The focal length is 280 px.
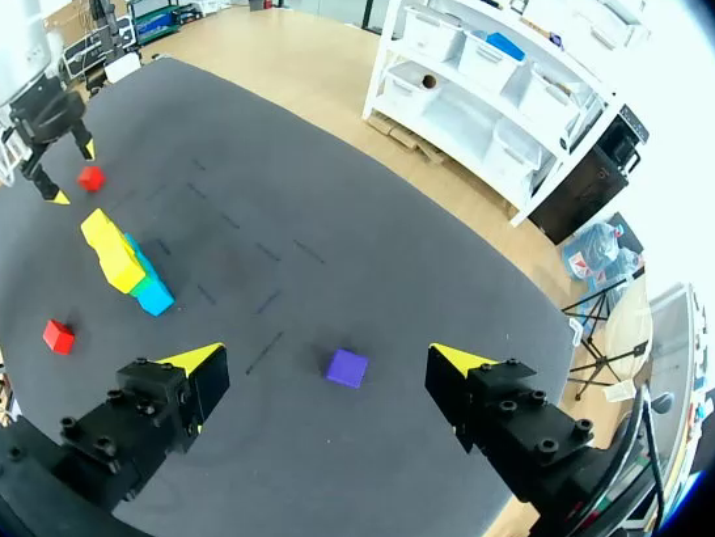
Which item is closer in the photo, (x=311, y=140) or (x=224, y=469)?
(x=224, y=469)

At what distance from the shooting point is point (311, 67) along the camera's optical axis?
1.72 m

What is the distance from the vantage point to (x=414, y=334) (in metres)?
0.30

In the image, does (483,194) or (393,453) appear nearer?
(393,453)

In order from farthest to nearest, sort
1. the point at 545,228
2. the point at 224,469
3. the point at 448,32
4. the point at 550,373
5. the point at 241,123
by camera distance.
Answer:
1. the point at 545,228
2. the point at 448,32
3. the point at 241,123
4. the point at 550,373
5. the point at 224,469

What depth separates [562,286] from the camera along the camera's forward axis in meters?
1.31

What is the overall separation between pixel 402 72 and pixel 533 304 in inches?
57.36

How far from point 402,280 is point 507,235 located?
1314 mm

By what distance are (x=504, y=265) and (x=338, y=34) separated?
302.9 centimetres

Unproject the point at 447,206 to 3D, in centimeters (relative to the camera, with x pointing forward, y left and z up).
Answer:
(136.2, -46.8, 31.6)

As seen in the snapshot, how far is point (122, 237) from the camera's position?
0.659ft

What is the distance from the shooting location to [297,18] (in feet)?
7.42

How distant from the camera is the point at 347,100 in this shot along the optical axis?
62.72 inches

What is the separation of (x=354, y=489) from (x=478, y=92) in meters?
1.40

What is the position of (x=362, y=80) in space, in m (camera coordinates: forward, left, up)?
(1.737, -0.058, 1.406)

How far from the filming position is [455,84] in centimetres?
139.8

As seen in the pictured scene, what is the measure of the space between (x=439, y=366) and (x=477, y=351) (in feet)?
0.78

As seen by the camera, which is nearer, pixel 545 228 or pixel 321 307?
pixel 321 307

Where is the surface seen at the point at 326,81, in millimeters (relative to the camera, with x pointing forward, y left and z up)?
(1657, 201, 1339)

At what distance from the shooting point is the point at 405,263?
13.09 inches

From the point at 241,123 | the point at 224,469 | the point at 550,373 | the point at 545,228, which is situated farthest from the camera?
the point at 545,228

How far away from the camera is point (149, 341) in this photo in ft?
0.76

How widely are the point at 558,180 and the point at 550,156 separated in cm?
29.0
